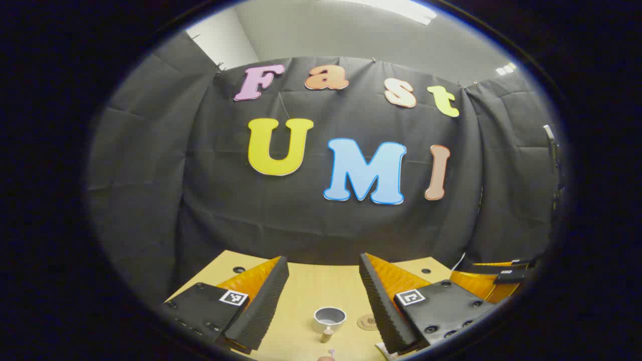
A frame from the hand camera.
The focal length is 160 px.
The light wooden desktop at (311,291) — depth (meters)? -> 0.493 m
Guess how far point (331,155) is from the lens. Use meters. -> 0.674 m
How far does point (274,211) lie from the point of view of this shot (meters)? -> 0.684 m
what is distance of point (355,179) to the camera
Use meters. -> 0.656 m
